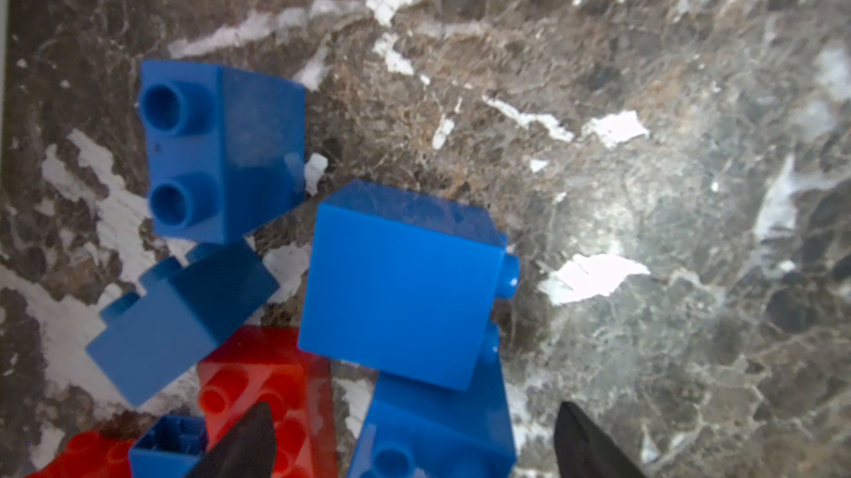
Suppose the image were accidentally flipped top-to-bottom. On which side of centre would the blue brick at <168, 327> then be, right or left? Left.
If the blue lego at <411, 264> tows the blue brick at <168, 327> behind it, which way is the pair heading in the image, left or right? Right.
